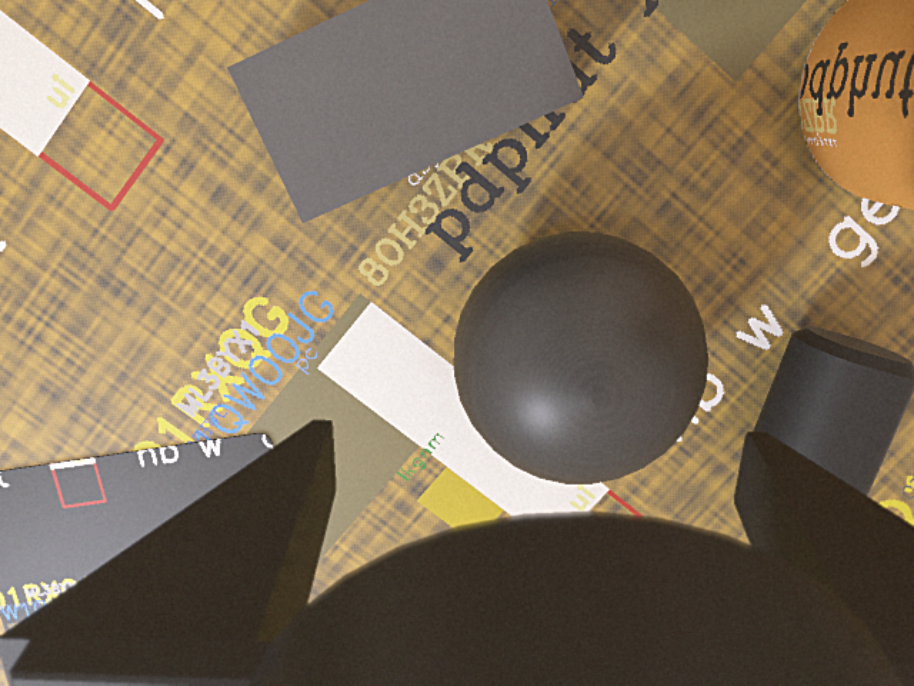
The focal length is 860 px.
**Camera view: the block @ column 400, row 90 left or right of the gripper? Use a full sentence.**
For alignment with the block @ column 400, row 90, the direction of travel is left.

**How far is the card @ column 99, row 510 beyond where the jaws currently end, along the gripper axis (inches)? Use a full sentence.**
The remaining forward travel before the fingers are even with the card @ column 99, row 510 is 2.8in.

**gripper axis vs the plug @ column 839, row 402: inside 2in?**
no

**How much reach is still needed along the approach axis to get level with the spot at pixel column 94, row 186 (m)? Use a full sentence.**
Depth-wise, along the approach, the spot at pixel column 94, row 186 lies in front of the fingers by 0.089m.

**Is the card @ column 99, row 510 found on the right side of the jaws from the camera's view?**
no

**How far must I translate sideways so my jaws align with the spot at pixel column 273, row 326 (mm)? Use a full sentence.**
The side offset from the fingertips to the spot at pixel column 273, row 326 works out to 63mm left.

